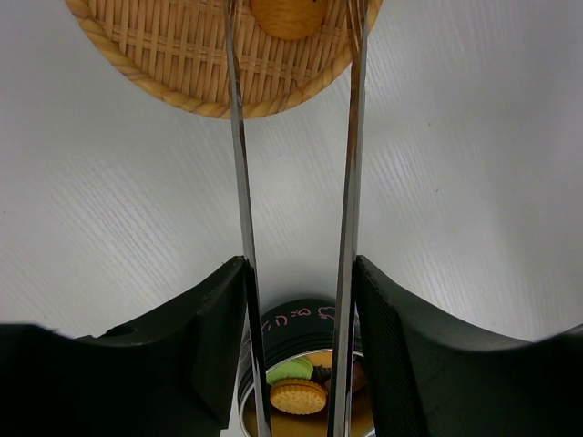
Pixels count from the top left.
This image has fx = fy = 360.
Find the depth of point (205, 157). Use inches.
Depth: 10 inches.
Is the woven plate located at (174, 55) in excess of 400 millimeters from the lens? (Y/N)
N
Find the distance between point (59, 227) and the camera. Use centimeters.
Depth: 25 centimeters.
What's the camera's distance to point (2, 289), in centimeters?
Around 26 centimeters.
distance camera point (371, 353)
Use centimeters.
Roughly 11 centimeters from the viewpoint.
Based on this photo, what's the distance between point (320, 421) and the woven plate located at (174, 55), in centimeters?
Best guess: 31 centimeters.
